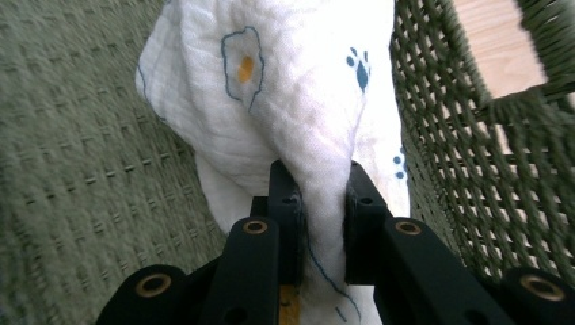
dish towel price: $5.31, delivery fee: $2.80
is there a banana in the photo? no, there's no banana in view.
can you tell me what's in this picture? a black two-fingered gripper is pinching a white patterned cloth over a green woven basket or similar woven surface.
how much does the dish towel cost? $5.31
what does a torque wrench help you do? it lets you tighten a bolt or nut to a specific torque.
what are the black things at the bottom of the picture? those are the fingers of a gripper.
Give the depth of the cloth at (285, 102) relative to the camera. approx. 82 millimetres
